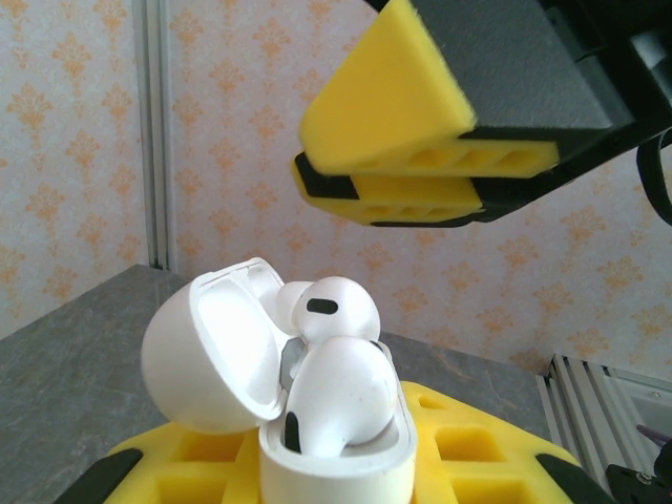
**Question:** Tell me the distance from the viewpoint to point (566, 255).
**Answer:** approx. 60.3 centimetres

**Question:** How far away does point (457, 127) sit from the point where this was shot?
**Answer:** approx. 8.3 centimetres

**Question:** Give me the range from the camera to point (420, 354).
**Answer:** approx. 62.2 centimetres

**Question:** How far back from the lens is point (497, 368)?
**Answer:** approx. 61.4 centimetres

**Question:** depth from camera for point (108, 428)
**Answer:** approx. 43.4 centimetres

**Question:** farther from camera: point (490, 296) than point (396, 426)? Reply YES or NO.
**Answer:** YES

